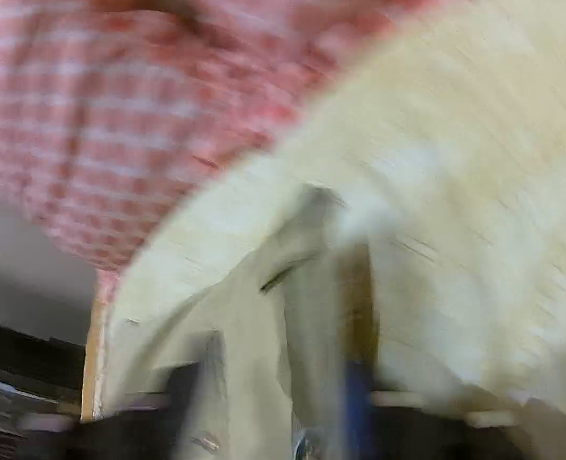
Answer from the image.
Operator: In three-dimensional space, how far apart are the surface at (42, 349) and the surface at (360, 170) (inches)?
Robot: 42.3in
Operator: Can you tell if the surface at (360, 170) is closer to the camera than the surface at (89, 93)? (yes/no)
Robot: yes
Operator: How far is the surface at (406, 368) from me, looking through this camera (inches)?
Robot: 4.4in
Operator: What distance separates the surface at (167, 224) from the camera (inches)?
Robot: 15.2in
